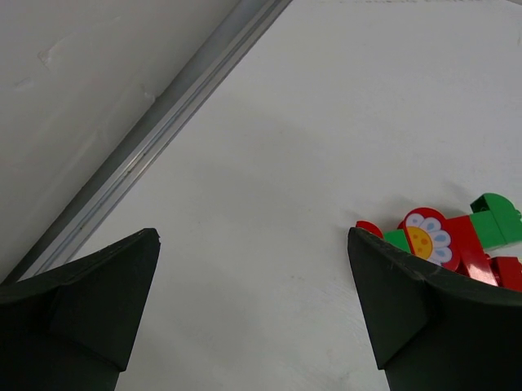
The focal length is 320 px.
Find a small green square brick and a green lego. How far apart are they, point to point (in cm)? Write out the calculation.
Small green square brick: at (490, 235), depth ≈ 27.1 cm
Green lego: at (506, 216), depth ≈ 27.4 cm
Difference in the image plane ≈ 2.3 cm
Depth difference = 27.4 − 27.1 = 0.3 cm
Distance = √(difference in the image plane² + depth difference²) = √(2.3² + 0.3²) = 2.3 cm
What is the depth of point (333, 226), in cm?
32.8
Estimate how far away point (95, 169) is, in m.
0.421
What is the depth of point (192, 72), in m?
0.479
